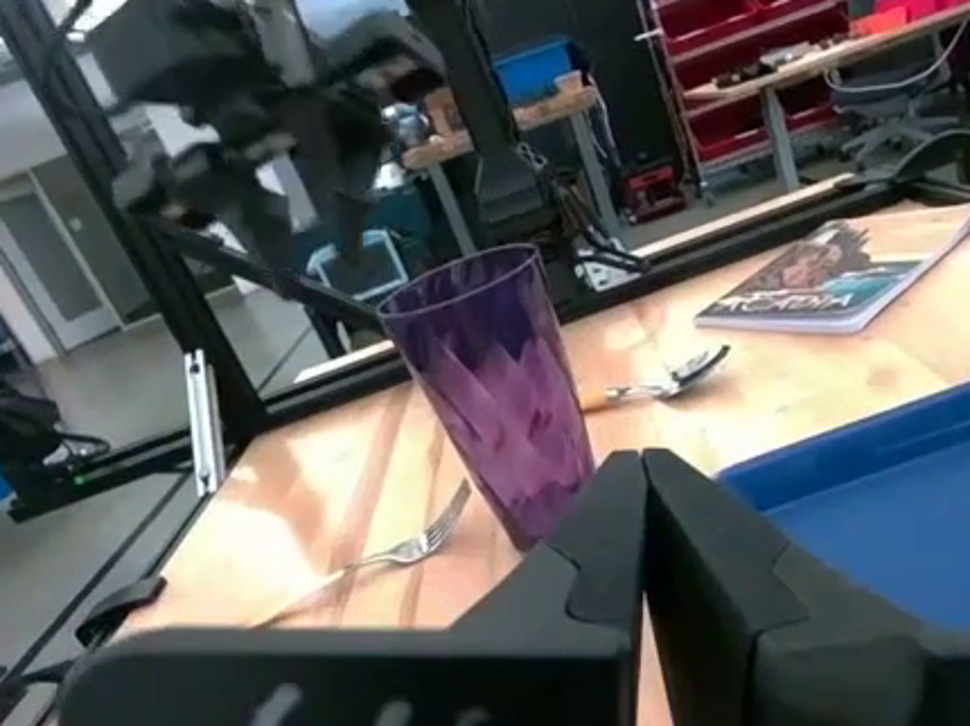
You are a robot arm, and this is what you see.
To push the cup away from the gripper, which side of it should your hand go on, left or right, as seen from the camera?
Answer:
right
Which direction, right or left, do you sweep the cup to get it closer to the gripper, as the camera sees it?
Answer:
right
